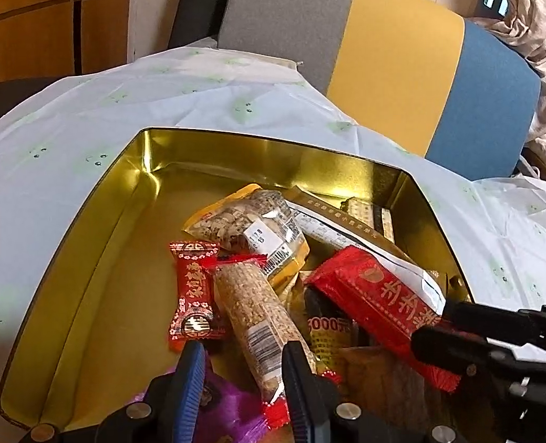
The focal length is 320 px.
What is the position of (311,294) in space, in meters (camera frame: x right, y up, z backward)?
(0.025, -0.046, -0.200)

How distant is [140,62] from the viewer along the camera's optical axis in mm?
633

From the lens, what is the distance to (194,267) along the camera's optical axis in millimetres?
213

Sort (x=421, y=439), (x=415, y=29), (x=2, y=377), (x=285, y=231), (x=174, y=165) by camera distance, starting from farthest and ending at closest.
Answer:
(x=415, y=29)
(x=174, y=165)
(x=285, y=231)
(x=2, y=377)
(x=421, y=439)

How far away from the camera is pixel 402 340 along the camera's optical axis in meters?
0.16

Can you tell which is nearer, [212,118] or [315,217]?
[315,217]

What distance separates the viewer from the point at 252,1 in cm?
86.2

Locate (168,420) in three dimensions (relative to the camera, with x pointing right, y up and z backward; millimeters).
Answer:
(-25, -49, -67)

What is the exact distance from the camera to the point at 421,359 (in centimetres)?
13.6

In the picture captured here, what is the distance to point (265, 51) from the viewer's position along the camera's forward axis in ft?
3.02

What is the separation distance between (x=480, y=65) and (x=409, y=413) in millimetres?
1116

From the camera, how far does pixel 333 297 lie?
0.645 ft

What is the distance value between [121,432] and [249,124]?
1.361 feet

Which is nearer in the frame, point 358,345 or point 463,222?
point 358,345

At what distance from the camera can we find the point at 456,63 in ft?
2.75

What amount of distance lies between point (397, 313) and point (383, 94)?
933 millimetres

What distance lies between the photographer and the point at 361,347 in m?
0.17

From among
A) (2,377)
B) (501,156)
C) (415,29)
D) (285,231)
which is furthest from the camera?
(501,156)

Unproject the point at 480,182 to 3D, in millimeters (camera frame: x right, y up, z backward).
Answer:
(689, 149, -911)

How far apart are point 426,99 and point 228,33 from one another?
0.66 metres

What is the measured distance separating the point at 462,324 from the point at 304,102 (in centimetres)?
44.1

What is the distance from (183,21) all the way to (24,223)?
104.2 cm

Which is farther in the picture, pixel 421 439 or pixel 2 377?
pixel 2 377
